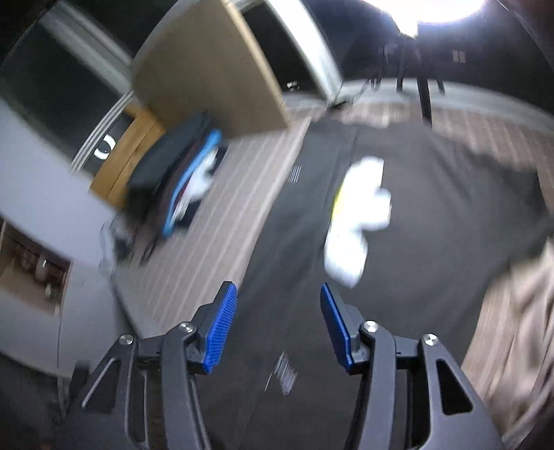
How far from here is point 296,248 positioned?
320mm

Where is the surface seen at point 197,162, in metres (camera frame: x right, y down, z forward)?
(-0.214, -0.184, 0.522)

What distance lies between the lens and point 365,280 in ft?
0.812

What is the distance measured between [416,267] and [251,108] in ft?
1.581

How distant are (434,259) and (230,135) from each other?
0.596 m

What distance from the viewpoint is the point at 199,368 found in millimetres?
64

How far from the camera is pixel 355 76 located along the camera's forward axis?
0.396m

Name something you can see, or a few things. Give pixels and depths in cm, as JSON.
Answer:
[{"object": "wooden board", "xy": [208, 69], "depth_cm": 39.6}]

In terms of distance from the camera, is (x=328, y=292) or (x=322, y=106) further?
(x=322, y=106)

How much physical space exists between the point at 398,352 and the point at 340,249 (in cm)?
22.5

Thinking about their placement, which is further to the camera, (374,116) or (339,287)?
(374,116)

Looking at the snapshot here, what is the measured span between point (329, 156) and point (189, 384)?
1.261 feet

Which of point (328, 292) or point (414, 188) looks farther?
point (414, 188)

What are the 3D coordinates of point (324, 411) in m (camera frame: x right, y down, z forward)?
(0.057, 0.222, 0.188)

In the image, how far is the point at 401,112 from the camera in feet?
1.075

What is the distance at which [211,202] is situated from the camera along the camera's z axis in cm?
49.6

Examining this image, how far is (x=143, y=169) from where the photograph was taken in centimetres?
50.6

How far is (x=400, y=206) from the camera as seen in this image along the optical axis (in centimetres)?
26.1
